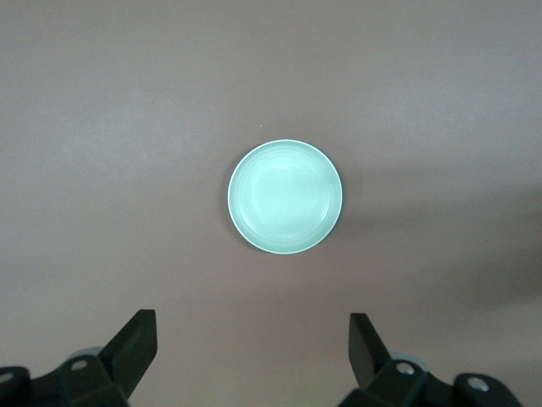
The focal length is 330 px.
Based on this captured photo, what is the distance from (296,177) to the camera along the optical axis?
1.742ft

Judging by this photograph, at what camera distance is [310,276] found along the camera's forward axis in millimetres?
557

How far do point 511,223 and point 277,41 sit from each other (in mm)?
478

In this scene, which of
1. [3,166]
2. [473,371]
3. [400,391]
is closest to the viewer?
[400,391]

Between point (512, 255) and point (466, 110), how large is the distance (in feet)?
0.84

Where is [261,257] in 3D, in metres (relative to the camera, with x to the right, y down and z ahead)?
(-0.020, 0.083, 0.553)

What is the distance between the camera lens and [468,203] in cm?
53.3

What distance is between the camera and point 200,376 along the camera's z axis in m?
0.58

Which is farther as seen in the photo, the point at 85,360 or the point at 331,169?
the point at 331,169

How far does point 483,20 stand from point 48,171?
0.72 meters

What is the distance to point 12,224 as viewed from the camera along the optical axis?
0.54 m

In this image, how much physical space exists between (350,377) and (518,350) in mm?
295

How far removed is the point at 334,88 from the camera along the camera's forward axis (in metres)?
0.51

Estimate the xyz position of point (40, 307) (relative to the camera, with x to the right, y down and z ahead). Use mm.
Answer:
(-405, 172, 567)

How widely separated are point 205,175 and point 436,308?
1.478 feet

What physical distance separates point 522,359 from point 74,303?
78.7cm

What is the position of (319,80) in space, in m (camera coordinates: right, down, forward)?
(0.072, -0.197, 0.508)

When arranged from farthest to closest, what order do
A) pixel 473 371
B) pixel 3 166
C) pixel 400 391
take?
pixel 473 371 → pixel 3 166 → pixel 400 391

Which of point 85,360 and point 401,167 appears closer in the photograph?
point 85,360

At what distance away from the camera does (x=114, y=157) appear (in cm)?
52.6

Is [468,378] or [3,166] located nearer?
[468,378]

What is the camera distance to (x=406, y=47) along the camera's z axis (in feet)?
1.64

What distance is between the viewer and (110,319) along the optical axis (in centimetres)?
57.3
